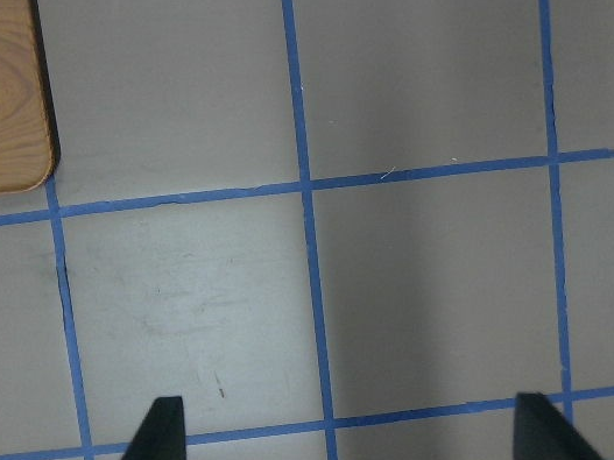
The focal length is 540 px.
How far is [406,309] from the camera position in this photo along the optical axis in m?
0.53

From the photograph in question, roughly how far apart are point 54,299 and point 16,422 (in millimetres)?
129

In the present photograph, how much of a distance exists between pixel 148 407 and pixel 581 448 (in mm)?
488

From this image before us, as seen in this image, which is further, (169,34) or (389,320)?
(389,320)

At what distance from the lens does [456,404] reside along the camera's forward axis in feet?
1.79

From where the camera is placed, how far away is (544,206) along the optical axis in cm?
52.5

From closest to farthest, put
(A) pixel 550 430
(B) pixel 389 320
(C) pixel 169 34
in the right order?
(A) pixel 550 430, (C) pixel 169 34, (B) pixel 389 320

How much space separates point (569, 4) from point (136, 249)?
47.5 centimetres

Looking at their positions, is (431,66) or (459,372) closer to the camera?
(431,66)

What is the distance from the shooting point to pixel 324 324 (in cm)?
53.3

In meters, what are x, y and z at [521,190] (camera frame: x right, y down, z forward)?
(0.208, -0.039, 0.523)

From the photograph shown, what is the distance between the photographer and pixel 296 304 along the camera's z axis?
530 mm

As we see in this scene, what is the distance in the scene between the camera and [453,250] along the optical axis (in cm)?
52.8

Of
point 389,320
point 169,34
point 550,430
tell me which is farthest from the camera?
point 389,320

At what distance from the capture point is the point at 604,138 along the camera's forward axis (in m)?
0.52

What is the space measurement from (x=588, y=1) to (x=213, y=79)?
36.4cm

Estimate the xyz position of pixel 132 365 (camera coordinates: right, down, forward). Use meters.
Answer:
(-0.171, 0.132, 0.532)

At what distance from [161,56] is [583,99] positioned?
0.40 metres

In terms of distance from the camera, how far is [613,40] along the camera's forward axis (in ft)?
1.67

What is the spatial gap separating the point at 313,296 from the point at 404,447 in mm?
180

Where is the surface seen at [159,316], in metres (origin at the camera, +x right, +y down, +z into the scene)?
(-0.144, 0.084, 0.527)

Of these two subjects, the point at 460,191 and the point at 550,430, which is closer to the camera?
the point at 550,430

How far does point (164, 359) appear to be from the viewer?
0.53 m
